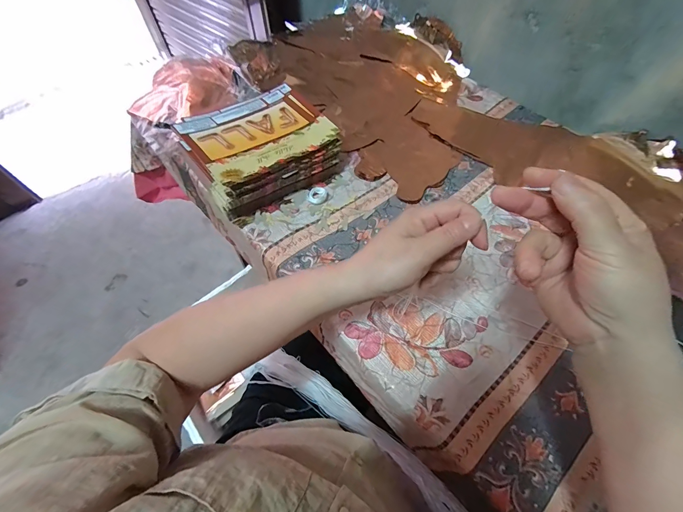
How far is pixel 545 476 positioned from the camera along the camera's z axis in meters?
0.303

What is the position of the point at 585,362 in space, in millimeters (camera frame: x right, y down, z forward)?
(159, 69, 204)

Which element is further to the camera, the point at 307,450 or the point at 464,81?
the point at 464,81

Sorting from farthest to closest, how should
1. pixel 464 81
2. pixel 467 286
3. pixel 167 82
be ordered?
pixel 464 81 > pixel 167 82 > pixel 467 286

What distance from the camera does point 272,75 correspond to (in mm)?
624

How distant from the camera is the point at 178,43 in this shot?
4.490 feet

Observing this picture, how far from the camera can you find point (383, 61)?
0.681 metres

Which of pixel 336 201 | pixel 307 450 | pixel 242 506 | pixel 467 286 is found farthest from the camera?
pixel 336 201

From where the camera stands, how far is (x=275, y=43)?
65.7 centimetres

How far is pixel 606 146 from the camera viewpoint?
0.549m

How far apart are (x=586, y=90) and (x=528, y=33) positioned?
142 mm

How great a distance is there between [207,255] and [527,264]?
54.86 inches

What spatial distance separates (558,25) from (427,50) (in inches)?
9.88

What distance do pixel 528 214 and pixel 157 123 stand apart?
587 mm

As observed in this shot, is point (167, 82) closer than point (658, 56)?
No

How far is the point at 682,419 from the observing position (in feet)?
0.570

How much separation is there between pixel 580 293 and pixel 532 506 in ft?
0.756

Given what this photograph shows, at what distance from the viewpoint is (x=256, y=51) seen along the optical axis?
64.0cm

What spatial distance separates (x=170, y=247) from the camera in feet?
4.287

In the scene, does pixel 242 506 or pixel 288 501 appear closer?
pixel 242 506

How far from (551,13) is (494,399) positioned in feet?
1.999

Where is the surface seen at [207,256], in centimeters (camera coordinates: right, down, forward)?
(-59.8, 0.5, 139.8)

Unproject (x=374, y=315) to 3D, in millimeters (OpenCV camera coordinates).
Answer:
(41, 75, 394)
